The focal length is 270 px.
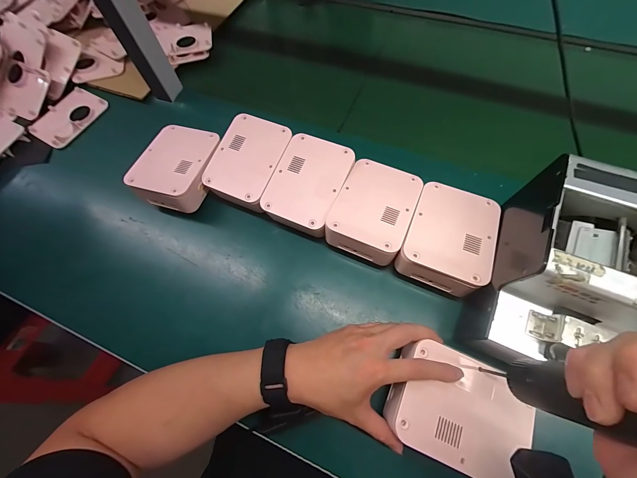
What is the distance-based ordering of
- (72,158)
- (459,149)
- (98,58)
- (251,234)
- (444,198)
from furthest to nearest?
(98,58)
(72,158)
(459,149)
(251,234)
(444,198)

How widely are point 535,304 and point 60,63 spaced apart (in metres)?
0.89

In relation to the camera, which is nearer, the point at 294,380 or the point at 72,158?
the point at 294,380

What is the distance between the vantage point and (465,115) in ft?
1.43

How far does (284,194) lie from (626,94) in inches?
28.76

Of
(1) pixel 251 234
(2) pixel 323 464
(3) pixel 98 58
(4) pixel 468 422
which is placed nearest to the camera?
(4) pixel 468 422

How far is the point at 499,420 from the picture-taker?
0.26m

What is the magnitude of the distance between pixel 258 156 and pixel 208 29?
0.40 meters

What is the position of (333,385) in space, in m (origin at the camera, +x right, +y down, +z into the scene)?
(0.014, 0.139, 0.256)

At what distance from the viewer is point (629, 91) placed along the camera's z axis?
0.55 meters

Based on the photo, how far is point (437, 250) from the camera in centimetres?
31.5

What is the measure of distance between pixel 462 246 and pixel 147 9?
821mm

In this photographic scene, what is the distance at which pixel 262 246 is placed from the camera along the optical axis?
0.40 m

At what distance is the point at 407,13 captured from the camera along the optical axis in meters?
0.62

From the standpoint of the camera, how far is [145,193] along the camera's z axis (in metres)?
0.40

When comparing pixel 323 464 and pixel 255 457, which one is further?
pixel 255 457

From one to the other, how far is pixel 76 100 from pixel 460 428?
793mm

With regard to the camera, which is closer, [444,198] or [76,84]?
[444,198]

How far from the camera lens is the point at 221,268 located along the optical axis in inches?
15.08

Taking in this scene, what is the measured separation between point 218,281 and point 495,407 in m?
0.35

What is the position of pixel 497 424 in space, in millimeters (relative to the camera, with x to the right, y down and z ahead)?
(170, 177, 258)

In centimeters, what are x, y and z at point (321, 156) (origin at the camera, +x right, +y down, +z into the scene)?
(0.4, -11.4, 37.7)

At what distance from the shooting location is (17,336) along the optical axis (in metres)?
0.66
